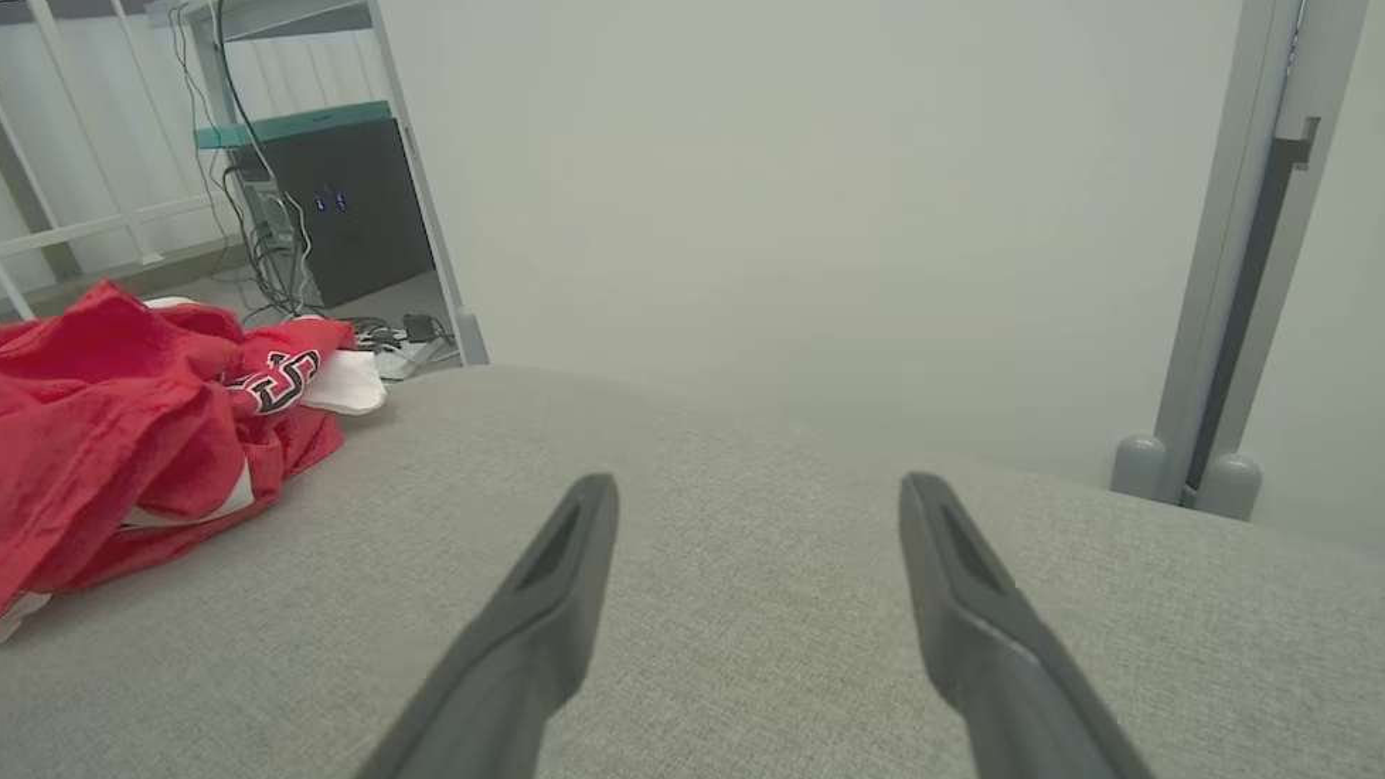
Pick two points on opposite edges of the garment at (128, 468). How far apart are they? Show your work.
Real span ≈ 14.0 cm
Edge pixels: (56, 317), (171, 559)
Span in pixels = √((171 - 56)² + (559 - 317)²) = 268 px
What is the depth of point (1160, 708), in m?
0.222
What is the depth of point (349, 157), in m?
2.055
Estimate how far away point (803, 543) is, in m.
0.317
